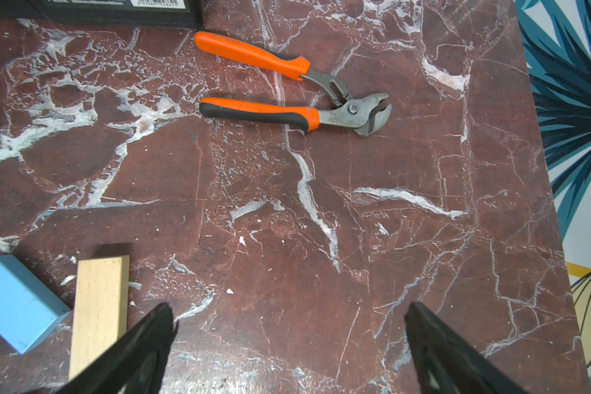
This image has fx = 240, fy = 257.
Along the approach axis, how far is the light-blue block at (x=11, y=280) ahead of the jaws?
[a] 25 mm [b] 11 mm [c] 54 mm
c
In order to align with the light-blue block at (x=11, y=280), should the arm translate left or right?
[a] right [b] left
b
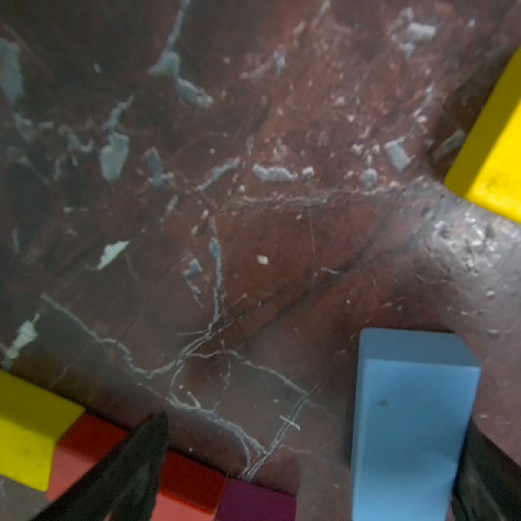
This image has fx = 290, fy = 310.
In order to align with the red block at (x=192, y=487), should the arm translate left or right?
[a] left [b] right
a
